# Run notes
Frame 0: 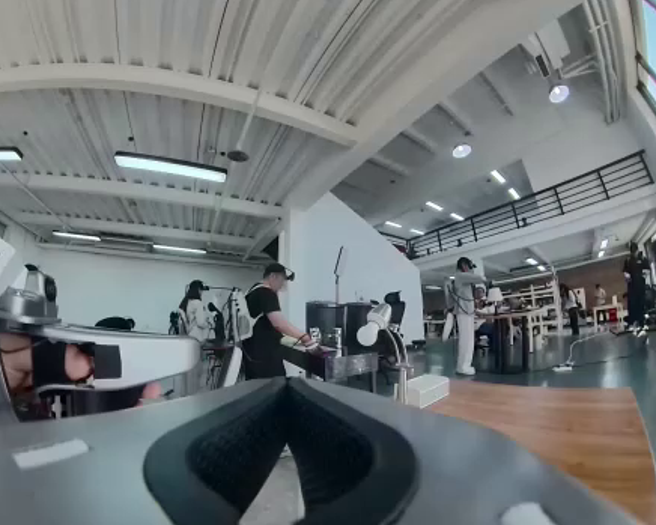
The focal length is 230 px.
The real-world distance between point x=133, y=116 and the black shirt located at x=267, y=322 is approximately 7.7ft.
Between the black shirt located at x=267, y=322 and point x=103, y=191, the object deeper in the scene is point x=103, y=191.
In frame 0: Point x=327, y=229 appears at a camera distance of 13.3ft.
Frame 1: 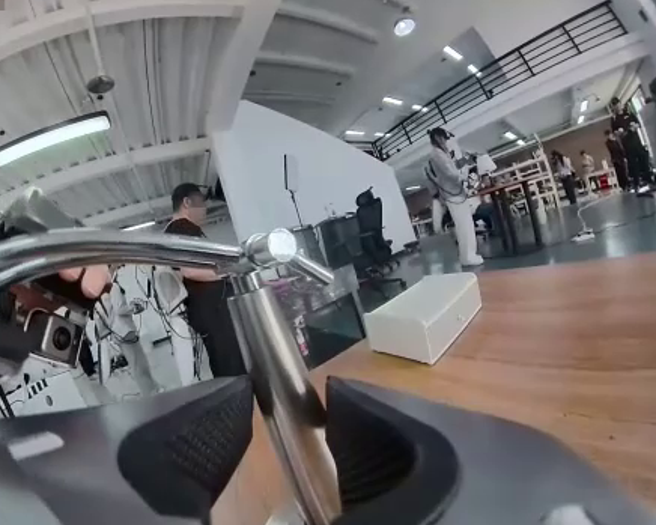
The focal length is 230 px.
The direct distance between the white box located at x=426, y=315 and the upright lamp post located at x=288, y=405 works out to 1.1ft.
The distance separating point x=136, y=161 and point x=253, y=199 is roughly 5.4ft.
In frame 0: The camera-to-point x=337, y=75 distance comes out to 5.0ft.
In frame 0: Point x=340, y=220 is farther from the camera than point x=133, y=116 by 9.4ft.
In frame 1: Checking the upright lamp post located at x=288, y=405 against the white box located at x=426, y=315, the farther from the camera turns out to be the white box.
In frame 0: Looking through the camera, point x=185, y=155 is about 7.3ft away.
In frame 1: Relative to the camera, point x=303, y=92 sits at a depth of 20.4ft.
